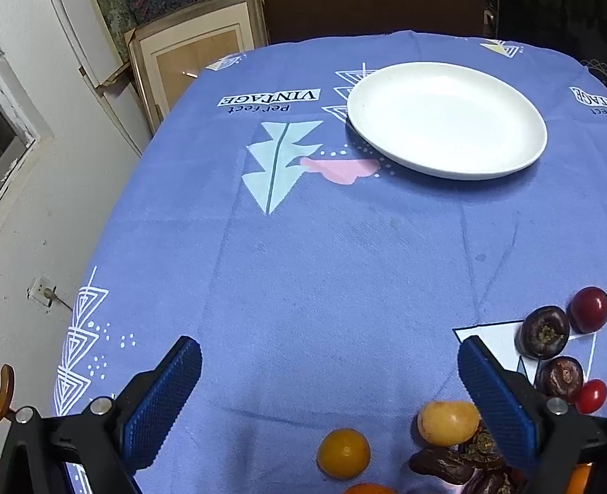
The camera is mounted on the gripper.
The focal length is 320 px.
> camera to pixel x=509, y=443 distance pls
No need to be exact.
Pixel x=509, y=443 appears at a camera distance of 6 centimetres.
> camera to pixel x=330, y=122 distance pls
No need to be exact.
Pixel x=330, y=122 appears at a camera distance of 40 centimetres.
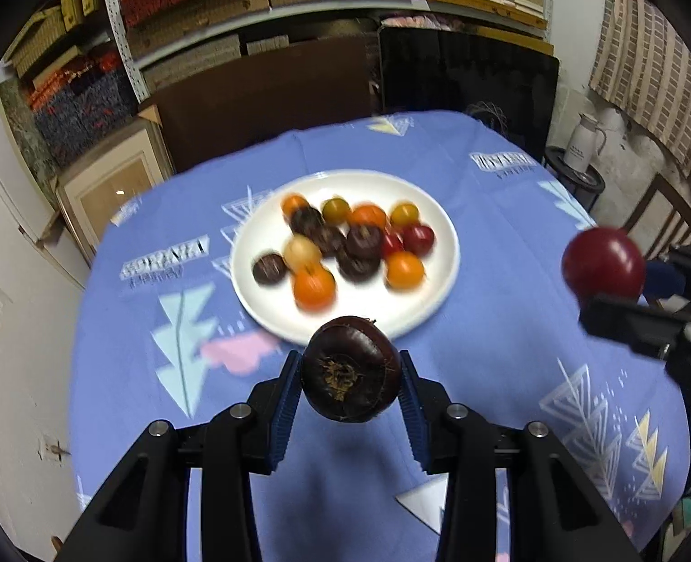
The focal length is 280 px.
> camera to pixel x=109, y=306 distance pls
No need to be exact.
Pixel x=109, y=306 appears at a camera distance of 31 centimetres.
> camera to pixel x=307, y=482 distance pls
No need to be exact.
Pixel x=307, y=482 appears at a camera distance of 19 centimetres.
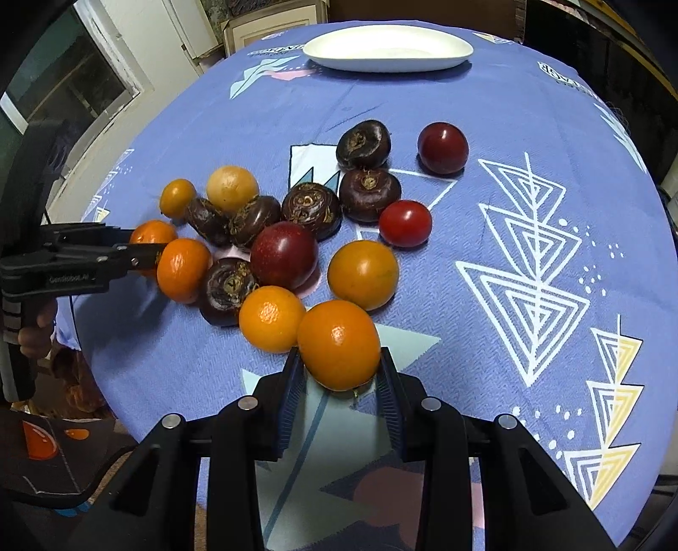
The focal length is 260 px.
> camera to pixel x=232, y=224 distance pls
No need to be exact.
Pixel x=232, y=224 appears at a camera distance of 16 centimetres.
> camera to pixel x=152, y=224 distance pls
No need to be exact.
Pixel x=152, y=224 appears at a camera distance of 16 centimetres.
